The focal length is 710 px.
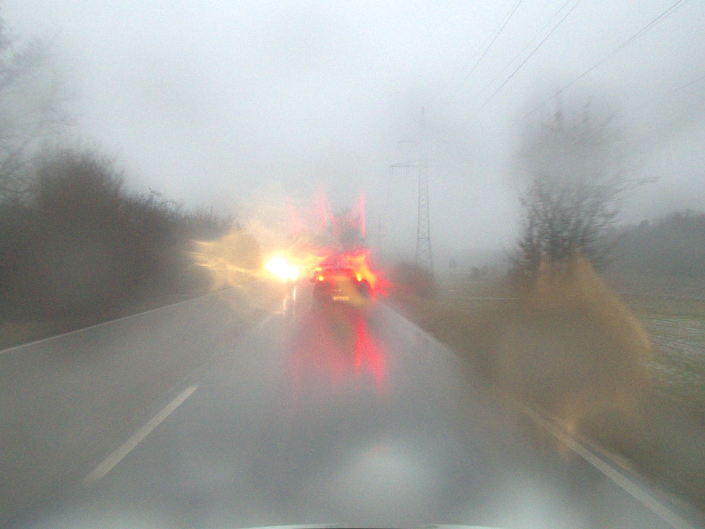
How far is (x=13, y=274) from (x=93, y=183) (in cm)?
840

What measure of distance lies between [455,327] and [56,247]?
1795 cm

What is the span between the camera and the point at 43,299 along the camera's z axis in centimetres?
2570

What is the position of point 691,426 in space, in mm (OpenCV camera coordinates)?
(3105, 1415, 6561)

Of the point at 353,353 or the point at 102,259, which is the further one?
the point at 102,259

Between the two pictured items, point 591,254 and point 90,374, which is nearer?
point 90,374

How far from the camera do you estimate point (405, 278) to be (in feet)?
158

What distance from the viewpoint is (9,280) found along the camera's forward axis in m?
21.9

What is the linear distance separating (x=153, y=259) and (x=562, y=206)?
30.6 m

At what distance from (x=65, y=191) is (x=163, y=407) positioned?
2566 cm

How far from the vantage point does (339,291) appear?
20.7m

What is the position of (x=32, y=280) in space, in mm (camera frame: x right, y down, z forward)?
(-11041, 523, 24450)

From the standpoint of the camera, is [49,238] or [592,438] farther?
[49,238]

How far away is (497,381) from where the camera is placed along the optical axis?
9539mm

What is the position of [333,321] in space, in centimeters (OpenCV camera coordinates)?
(-54, 158, 2070)

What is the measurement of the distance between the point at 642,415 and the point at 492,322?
10.2m

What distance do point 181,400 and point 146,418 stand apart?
3.10 ft

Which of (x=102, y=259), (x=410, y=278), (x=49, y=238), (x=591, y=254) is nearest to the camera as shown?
(x=591, y=254)

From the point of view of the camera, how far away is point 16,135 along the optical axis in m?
26.1

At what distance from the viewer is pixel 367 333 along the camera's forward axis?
20635 mm

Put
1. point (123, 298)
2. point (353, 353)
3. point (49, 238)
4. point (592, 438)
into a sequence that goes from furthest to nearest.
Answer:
point (123, 298) > point (49, 238) > point (353, 353) > point (592, 438)

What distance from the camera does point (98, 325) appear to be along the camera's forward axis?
55.7 ft

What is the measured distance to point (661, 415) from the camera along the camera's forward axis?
6.88 meters
